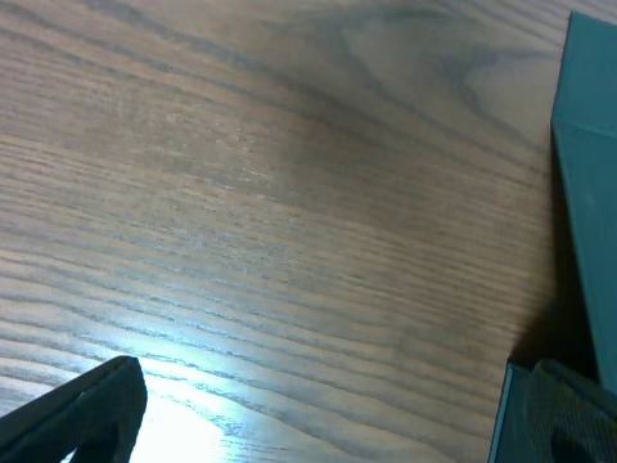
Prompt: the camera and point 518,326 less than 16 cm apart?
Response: No

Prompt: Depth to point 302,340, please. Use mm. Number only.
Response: 255

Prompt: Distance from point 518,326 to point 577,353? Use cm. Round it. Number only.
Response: 5

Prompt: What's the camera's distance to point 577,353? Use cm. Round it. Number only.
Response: 27

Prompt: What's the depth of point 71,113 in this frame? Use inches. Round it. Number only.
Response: 10

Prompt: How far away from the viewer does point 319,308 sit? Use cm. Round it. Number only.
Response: 26

